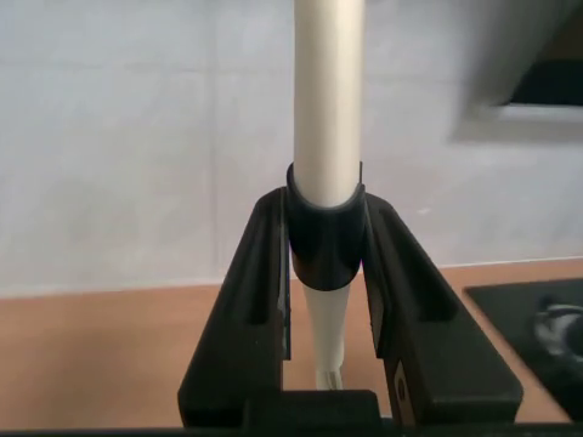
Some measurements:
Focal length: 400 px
In this image, the depth of pixel [228, 146] is roughly 0.643 meters.
From the viewpoint of this photo, pixel [514, 308] is 0.752 meters away.
The estimated depth of pixel [165, 26] from the camera is 0.531 meters.
Comparing how far pixel [435, 135] and pixel [228, 38] are from the camera, the farther is pixel [435, 135].
Pixel [225, 40] lies at roughly 0.557 meters from the camera.
The camera is separated from pixel [29, 37] by 0.505 meters.
As the crow flies, pixel [225, 40] to pixel [514, 308] is 0.704 meters.
